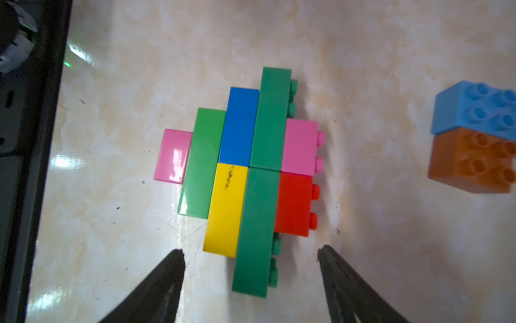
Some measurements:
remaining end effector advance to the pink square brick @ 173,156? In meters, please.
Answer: 0.04 m
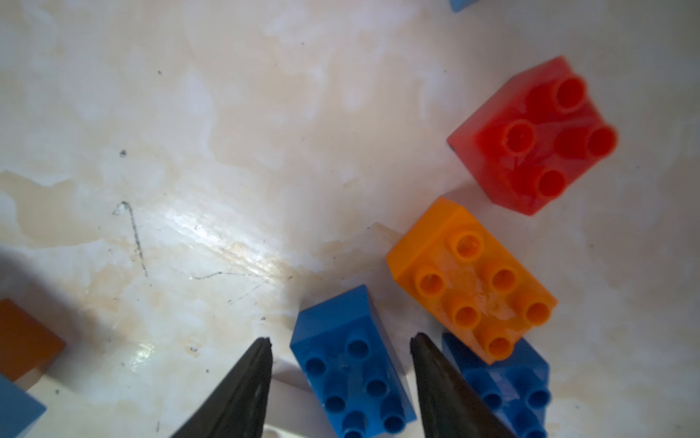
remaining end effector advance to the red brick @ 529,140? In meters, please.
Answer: 0.01 m
